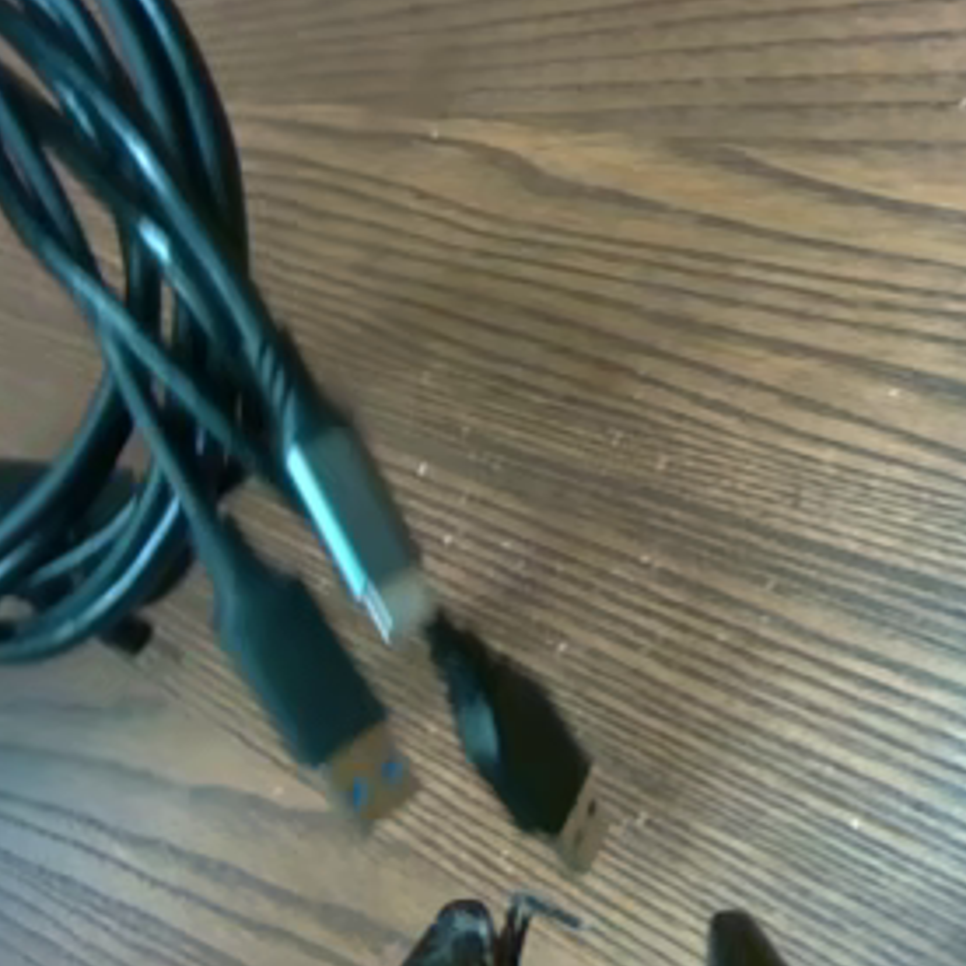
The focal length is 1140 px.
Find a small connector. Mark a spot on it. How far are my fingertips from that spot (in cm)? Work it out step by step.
Where the fingertips would meet: at (621, 963), depth: about 9.5 cm
Small connector: at (302, 677), depth: about 15.5 cm
Forward = object depth - fingertip depth = 15.5 - 9.5 = 6.0 cm
Right of the fingertips: about -4.4 cm
Down from the fingertips: about -1.7 cm
Total distance = sqrt(forward^2 + right^2 + down^2) = sqrt(6.0^2 + (-4.4)^2 + (-1.7)^2) = 7.6 cm
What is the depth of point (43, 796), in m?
0.319
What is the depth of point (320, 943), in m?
0.253
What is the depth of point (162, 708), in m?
0.298
